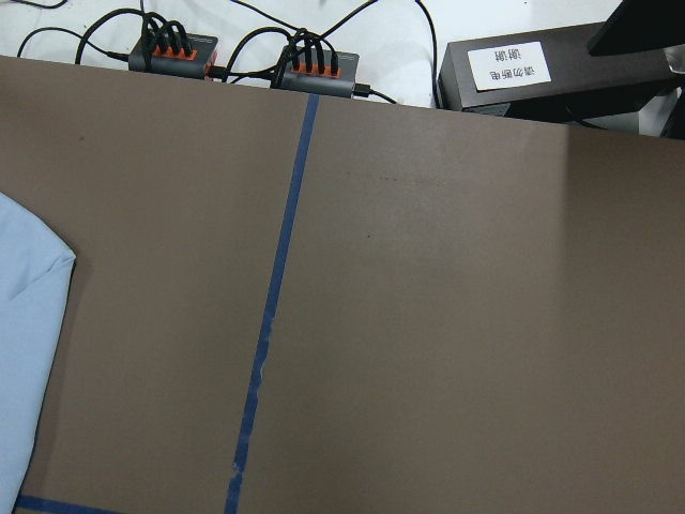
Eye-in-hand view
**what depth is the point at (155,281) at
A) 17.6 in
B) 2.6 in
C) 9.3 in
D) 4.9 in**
A) 17.6 in

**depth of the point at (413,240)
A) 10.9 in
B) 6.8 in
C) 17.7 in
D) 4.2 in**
C) 17.7 in

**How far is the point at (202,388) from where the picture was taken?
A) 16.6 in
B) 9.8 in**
A) 16.6 in

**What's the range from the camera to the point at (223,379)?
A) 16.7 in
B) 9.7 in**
A) 16.7 in

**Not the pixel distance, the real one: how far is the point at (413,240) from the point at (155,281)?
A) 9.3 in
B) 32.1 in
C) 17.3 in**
A) 9.3 in

